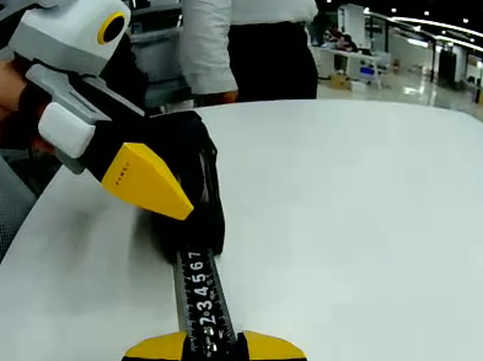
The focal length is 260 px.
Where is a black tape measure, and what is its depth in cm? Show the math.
Location: (200, 292)
Endpoints: (182, 310), (225, 303)
Size in pixels = √((225 − 182)² + (310 − 303)²) = 44 px
True size ≈ 2.2 cm
Distance = focal length × true size ÷ size in pixels = 260 × 2.2 ÷ 44 = 13.0 cm
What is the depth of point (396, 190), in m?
0.232
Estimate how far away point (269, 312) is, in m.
0.144
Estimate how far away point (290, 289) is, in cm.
15.7
